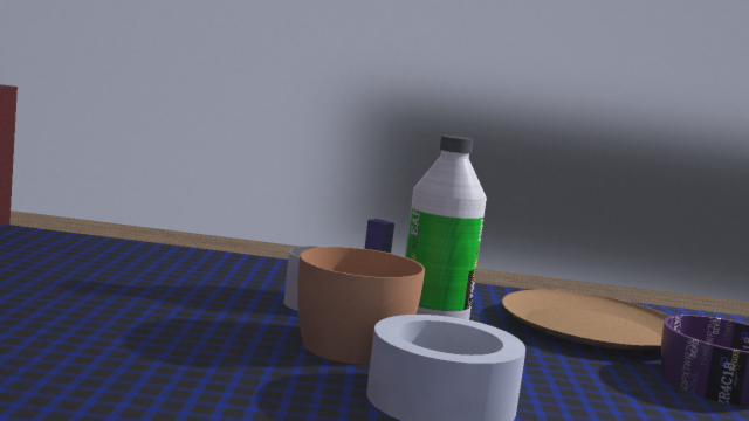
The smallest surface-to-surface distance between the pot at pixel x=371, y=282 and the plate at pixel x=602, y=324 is 13.2 centimetres.
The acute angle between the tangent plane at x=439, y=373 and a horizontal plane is 90°.
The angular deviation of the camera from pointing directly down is 81°.
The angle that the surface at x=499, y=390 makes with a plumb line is 0°.
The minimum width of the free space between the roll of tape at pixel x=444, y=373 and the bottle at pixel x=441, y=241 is 13.7 centimetres.
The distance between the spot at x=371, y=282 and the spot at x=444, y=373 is 11.9 centimetres.
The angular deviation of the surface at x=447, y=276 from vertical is 0°.
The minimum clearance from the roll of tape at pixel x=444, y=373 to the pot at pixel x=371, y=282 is 1.6 centimetres.
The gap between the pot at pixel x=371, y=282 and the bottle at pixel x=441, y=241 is 6.0 centimetres.
